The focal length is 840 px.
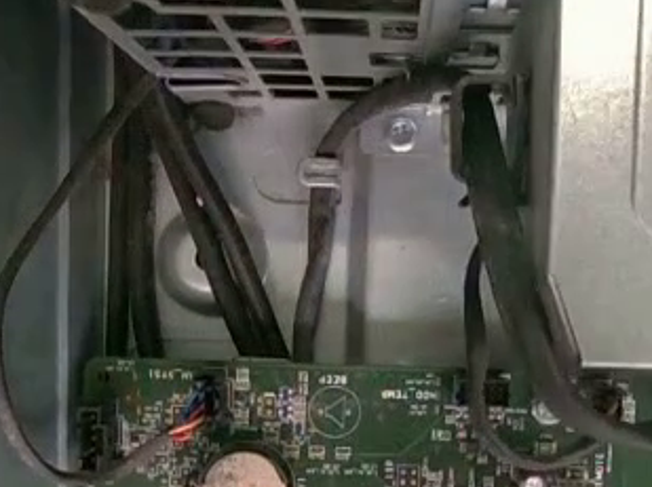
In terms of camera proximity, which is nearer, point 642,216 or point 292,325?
point 642,216

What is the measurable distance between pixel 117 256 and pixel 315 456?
0.235 ft

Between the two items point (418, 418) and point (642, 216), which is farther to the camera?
point (418, 418)

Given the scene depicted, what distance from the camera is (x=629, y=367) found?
0.368ft

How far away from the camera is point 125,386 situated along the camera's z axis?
0.202 metres

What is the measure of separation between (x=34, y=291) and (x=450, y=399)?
0.096 m

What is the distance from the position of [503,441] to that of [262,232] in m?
0.081

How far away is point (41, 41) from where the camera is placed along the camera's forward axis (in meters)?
0.186

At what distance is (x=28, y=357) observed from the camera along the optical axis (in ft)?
0.590

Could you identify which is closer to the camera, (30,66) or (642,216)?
(642,216)

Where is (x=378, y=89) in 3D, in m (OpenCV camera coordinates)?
(0.012, -0.033, 0.186)

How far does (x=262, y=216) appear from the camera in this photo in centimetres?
21.9

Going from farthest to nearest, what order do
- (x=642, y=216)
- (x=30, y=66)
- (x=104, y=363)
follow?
(x=104, y=363) > (x=30, y=66) > (x=642, y=216)

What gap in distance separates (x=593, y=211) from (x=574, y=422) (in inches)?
1.81

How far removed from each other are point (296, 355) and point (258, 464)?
31 millimetres

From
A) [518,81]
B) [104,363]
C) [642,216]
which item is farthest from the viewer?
[104,363]

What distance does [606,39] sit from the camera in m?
0.114

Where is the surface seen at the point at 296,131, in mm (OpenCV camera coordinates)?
(-7, -28, 219)

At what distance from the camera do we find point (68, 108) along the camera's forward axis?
0.197 metres

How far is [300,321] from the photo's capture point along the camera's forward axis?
0.693 ft

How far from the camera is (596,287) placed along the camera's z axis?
11.3 cm

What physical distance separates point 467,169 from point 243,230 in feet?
0.320

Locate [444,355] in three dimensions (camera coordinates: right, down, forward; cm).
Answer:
(3.0, 2.8, 20.9)
